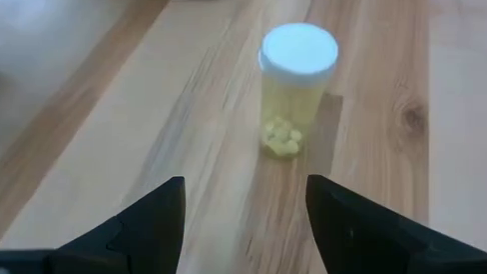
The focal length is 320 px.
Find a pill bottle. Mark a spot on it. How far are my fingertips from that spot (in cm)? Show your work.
Where the fingertips would meet: at (250, 191), depth ≈ 11.0 cm
Pill bottle: at (296, 90), depth ≈ 12.4 cm
Ahead = object depth - fingertip depth = 12.4 - 11.0 = 1.4 cm
Right of the fingertips ≈ 1.9 cm
Down from the fingertips ≈ -3.6 cm
Straight-line distance = √(ahead² + right² + down²) = √(1.4² + 1.9² + (-3.6)²) = 4.3 cm
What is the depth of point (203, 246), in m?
0.143
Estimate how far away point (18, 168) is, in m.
0.168
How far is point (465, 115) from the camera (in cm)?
17.4
